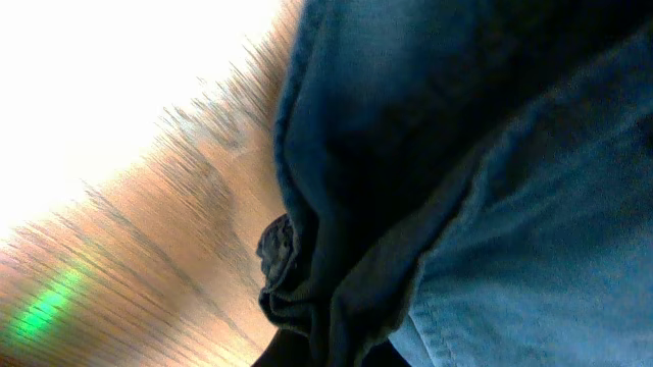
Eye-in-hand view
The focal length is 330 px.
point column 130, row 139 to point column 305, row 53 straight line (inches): 1.7
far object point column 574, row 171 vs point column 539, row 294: point column 539, row 294
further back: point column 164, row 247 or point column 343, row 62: point column 164, row 247
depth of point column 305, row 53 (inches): 2.4
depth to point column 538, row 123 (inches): 2.7
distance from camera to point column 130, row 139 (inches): 2.9
